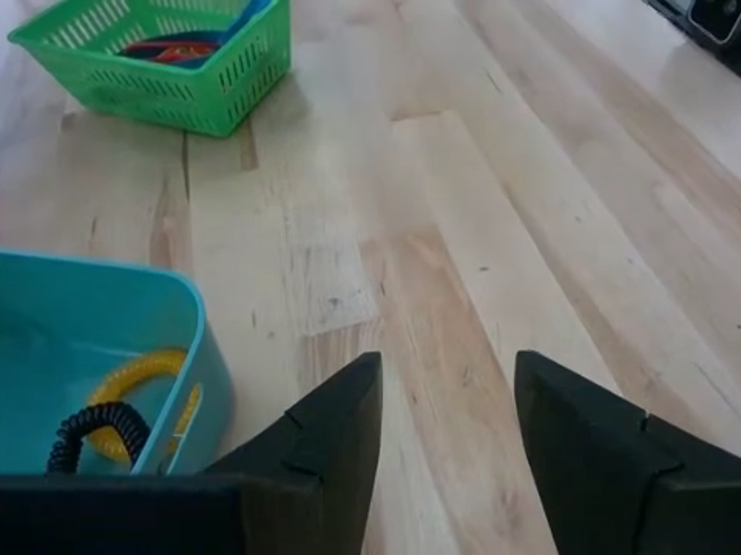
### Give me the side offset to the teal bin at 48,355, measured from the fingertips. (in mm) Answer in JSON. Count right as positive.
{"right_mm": -178}

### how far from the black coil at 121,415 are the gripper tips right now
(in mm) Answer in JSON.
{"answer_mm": 146}

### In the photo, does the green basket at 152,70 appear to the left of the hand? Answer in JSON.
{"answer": true}

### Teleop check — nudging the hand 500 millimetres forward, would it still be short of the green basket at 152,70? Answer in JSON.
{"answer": false}

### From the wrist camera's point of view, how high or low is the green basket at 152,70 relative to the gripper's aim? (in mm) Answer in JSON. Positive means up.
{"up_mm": 73}

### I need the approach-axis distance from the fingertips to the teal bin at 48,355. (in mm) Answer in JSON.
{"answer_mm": 110}

